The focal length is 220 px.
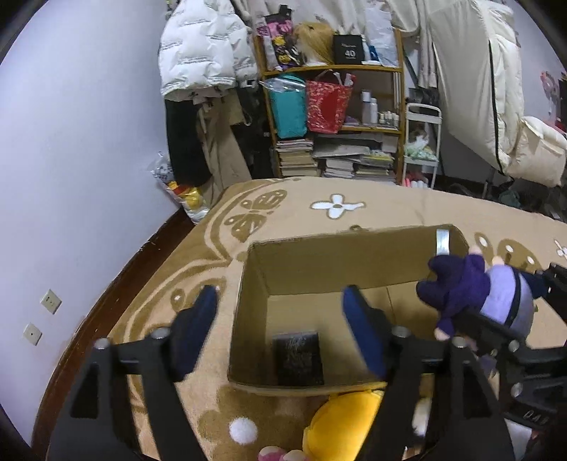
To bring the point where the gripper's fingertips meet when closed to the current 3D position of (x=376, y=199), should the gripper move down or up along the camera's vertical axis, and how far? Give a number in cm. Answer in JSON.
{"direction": "up", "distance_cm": 10.7}

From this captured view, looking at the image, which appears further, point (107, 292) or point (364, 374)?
point (107, 292)

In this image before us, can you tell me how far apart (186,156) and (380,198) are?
2.961 feet

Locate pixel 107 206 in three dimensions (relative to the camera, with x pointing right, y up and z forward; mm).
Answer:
(-832, 121, 803)

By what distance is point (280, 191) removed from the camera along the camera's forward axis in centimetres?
55.6

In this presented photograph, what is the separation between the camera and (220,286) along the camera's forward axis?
0.329 meters

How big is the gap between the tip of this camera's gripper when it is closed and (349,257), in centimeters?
13.4

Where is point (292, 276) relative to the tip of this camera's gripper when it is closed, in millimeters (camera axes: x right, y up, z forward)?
(15, -21, 134)

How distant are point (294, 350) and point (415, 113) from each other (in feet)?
3.632

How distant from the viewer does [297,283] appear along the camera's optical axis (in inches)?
10.80

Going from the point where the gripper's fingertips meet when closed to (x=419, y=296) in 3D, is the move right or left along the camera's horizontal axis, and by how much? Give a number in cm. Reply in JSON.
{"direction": "right", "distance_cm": 9.3}

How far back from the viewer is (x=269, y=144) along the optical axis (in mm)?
1157

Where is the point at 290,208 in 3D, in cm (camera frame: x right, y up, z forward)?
(2.1, 4.9, 47.2)

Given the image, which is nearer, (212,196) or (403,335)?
(403,335)

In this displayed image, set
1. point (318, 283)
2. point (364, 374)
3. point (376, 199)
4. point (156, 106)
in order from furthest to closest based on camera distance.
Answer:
point (156, 106) → point (376, 199) → point (318, 283) → point (364, 374)

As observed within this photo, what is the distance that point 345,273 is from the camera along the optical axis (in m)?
0.258

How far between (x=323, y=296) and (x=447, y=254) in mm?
193

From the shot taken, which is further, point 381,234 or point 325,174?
point 325,174

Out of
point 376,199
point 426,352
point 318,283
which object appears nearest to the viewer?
point 426,352

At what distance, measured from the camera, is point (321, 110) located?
88.6 cm

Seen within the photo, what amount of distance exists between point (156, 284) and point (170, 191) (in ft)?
2.754

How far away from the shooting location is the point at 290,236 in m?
0.399

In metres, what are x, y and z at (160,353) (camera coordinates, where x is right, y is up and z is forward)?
(-0.042, -0.043, 0.060)

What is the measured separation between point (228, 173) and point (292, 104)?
50.0cm

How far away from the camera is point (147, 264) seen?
3.484ft

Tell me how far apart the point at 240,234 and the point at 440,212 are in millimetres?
445

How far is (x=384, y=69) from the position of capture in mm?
726
